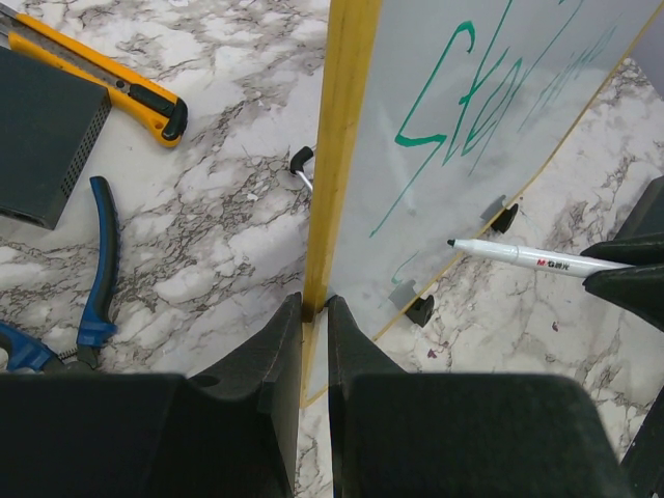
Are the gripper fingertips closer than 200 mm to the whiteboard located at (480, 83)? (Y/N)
Y

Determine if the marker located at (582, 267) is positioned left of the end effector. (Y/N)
N

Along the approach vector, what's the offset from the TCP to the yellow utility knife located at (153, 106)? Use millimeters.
182 mm

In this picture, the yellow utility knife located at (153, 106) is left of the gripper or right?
left

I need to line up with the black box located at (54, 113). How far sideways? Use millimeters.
173 mm to the left

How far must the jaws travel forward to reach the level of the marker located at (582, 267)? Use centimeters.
3.4 cm

